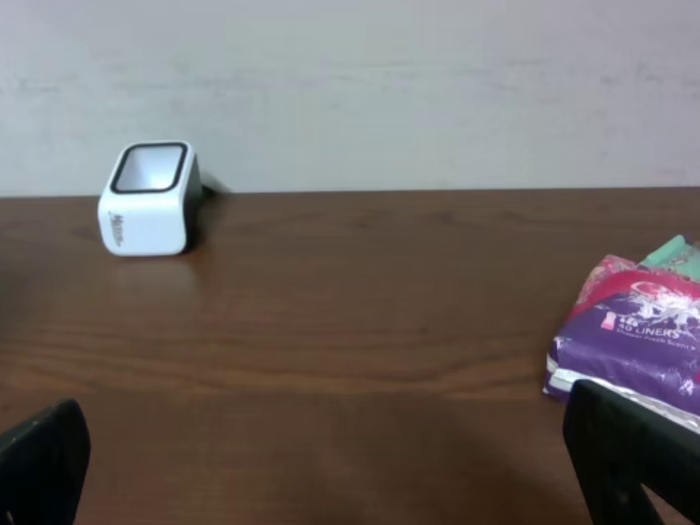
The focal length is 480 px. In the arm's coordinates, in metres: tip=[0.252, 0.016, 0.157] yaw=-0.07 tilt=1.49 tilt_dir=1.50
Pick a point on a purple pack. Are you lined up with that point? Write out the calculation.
Purple pack: at (691, 350)
Where the gripper would land, going straight down: below the image
Error right in the image: about 0.204 m
Error up in the image: about 0.139 m
Image right, in the arm's axes = (cos(yaw), sin(yaw)) = (cos(-0.07), sin(-0.07)) = (0.998, -0.070)
Image up, in the arm's axes = (-sin(yaw), cos(yaw)) = (0.070, 0.998)
Move = error right * image right + error up * image up = 0.204 * (0.998, -0.070) + 0.139 * (0.070, 0.998) = (0.213, 0.124) m
Goal = tip + move = (0.252, 0.016) + (0.213, 0.124) = (0.465, 0.140) m
Length of the move = sqrt(0.213^2 + 0.124^2) = 0.246 m
Lined up (within 0.02 m)? 0.246 >= 0.02, so no
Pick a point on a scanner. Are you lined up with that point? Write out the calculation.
Scanner: at (149, 197)
Where the gripper would land, going straight down: below the image
Error right in the image: about -0.170 m
Error up in the image: about 0.372 m
Image right, in the arm's axes = (cos(yaw), sin(yaw)) = (cos(-0.07), sin(-0.07)) = (0.998, -0.070)
Image up, in the arm's axes = (-sin(yaw), cos(yaw)) = (0.070, 0.998)
Move = error right * image right + error up * image up = -0.170 * (0.998, -0.070) + 0.372 * (0.070, 0.998) = (-0.144, 0.383) m
Goal = tip + move = (0.252, 0.016) + (-0.144, 0.383) = (0.108, 0.399) m
Length of the move = sqrt((-0.144)^2 + 0.383^2) = 0.409 m
Lined up (within 0.02 m)? 0.409 >= 0.02, so no
